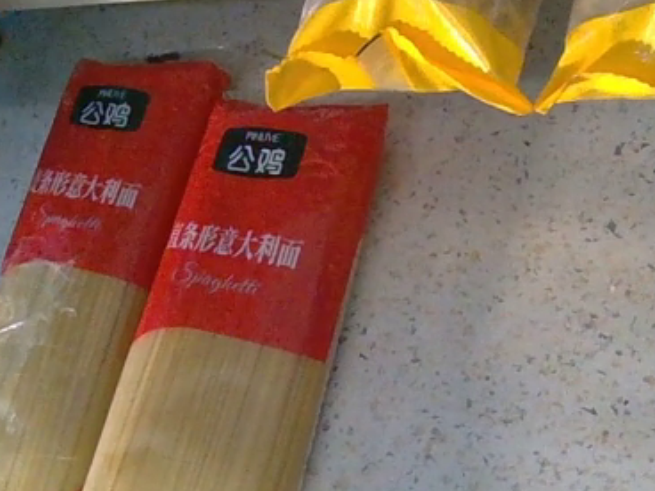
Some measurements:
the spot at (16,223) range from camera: 32.6 centimetres
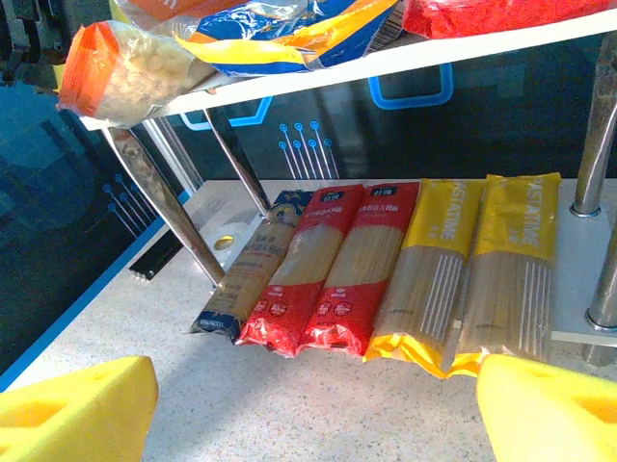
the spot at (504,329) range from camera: 33.7 centimetres
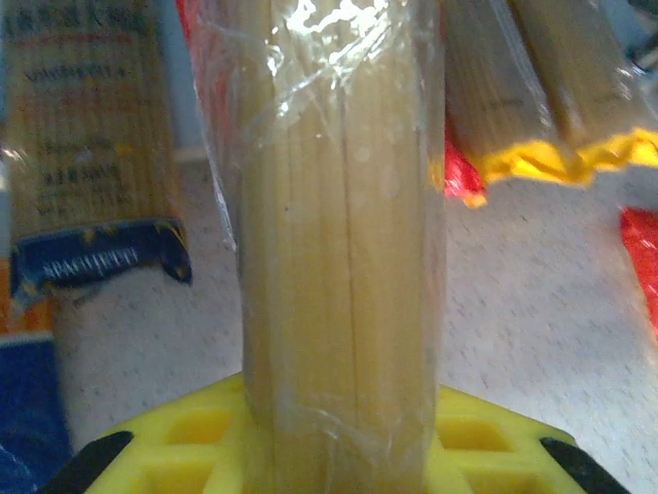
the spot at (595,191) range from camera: 36.1 centimetres
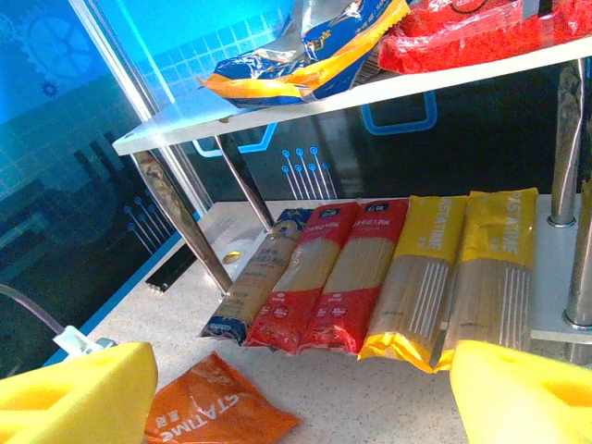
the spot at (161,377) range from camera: 58.3 centimetres
